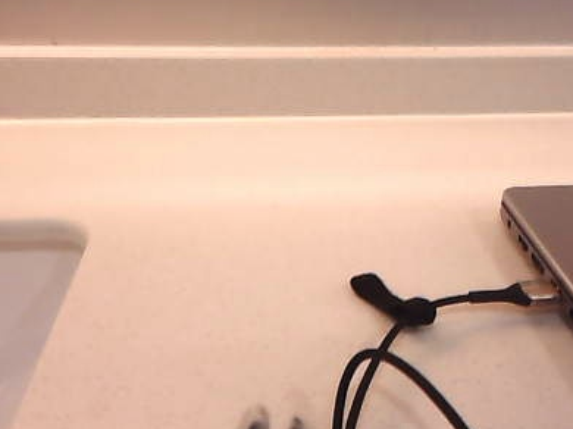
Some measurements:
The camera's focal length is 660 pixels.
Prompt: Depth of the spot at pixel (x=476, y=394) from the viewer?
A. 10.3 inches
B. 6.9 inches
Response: A

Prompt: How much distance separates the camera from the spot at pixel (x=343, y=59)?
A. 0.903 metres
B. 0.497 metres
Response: B

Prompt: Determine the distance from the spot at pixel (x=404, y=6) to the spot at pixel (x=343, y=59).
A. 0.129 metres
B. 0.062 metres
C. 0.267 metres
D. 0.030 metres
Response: B

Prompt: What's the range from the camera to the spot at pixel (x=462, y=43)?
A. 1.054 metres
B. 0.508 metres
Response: B

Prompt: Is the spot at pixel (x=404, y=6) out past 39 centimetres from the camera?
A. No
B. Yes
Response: B

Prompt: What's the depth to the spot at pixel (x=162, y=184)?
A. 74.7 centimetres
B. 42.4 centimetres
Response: B

